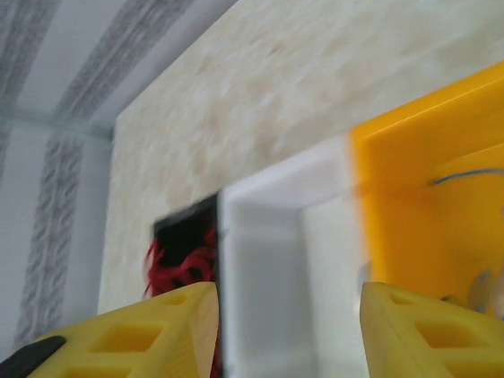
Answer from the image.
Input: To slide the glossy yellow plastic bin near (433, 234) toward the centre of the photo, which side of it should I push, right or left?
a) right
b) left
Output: a) right
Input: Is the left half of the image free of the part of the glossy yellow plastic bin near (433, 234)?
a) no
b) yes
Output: b) yes
